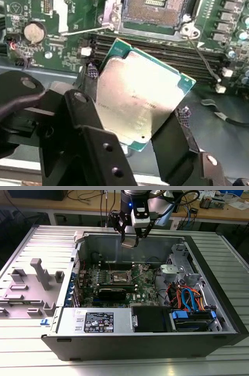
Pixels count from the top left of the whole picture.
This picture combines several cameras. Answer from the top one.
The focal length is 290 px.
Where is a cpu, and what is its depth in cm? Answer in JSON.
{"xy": [143, 97], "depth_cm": 14.7}
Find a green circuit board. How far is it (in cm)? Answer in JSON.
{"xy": [43, 12], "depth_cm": 28.1}
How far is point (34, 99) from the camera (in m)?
0.10
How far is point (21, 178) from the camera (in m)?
0.20
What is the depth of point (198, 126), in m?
0.28
